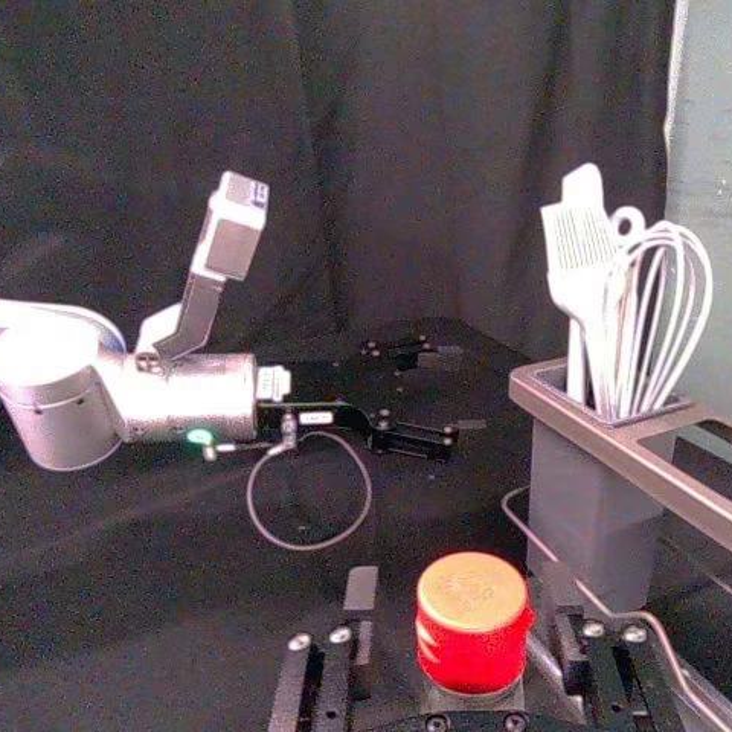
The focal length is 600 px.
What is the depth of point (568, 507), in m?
0.300
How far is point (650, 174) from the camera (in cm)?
83.8
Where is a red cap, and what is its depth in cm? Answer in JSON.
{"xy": [473, 624], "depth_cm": 14.6}
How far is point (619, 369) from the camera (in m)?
0.279
